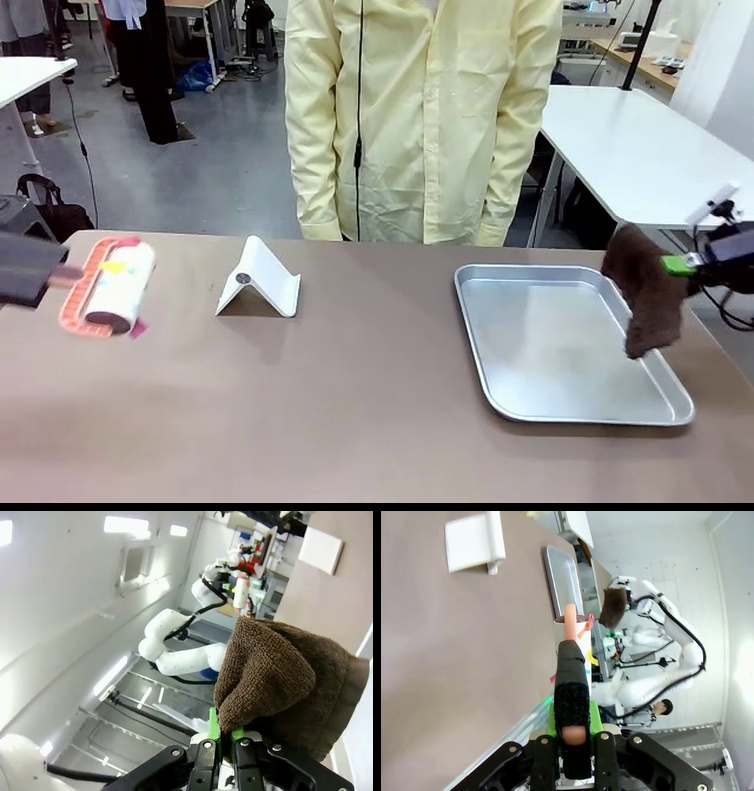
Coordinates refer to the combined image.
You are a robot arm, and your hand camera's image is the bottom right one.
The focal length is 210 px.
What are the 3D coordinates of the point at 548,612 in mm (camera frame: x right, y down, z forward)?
(-79, -171, 705)

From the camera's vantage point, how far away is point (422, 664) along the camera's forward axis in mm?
273

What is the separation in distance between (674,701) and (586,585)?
3026mm

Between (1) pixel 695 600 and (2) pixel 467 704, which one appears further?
(1) pixel 695 600

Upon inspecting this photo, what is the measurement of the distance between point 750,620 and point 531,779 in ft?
12.491

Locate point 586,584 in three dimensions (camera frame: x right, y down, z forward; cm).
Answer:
(30.1, -157.8, 407.1)

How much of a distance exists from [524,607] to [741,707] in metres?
4.089

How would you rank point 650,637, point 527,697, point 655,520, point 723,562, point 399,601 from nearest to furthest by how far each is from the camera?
point 399,601
point 527,697
point 650,637
point 723,562
point 655,520

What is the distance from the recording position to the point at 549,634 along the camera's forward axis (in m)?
0.703

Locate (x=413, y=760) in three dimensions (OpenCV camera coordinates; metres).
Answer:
(-0.238, 0.148, 0.229)

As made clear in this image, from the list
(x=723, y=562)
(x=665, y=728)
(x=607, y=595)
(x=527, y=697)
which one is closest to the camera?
(x=527, y=697)

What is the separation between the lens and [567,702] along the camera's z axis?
0.362ft

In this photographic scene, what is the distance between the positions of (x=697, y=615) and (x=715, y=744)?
8.397ft

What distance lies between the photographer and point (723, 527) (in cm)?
247.3

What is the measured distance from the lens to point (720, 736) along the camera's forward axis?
11.592 feet

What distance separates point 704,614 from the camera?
11.374 feet

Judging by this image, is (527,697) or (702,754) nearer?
(527,697)

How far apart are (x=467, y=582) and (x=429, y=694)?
0.230 metres

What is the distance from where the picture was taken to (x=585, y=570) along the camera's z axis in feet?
13.136

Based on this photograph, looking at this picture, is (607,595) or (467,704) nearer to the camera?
(467,704)

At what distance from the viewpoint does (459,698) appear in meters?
0.340

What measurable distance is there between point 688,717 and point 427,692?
187.47 inches

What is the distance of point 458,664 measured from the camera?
343mm
